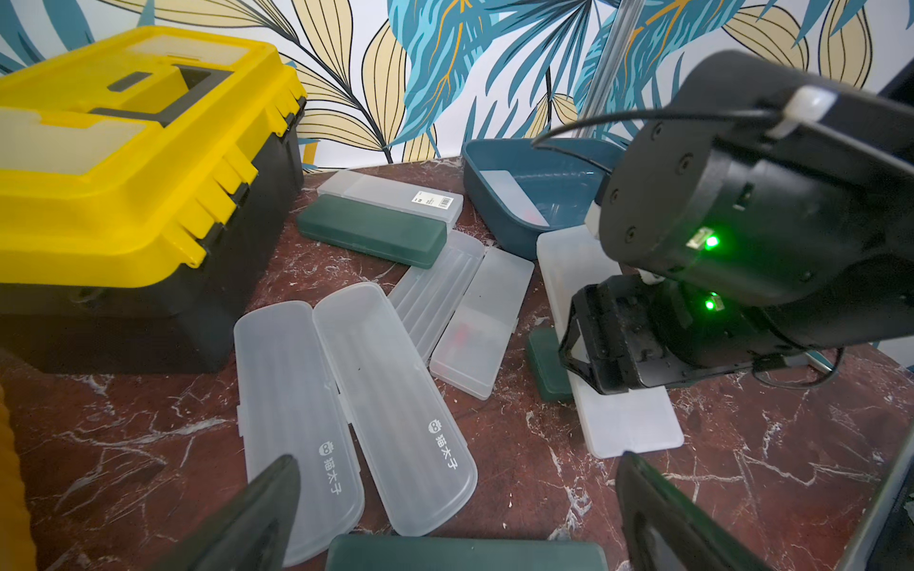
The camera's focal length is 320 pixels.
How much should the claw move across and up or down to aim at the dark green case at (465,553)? Right: 6 mm; down: 171 mm.
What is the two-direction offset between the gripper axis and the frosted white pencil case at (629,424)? Right: 120 mm; down: 94 mm.
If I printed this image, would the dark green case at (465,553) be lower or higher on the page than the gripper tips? Lower.
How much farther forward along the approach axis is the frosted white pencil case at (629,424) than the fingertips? 94 mm.
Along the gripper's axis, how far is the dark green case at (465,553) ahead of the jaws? 58 mm.
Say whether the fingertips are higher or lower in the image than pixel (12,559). Higher.
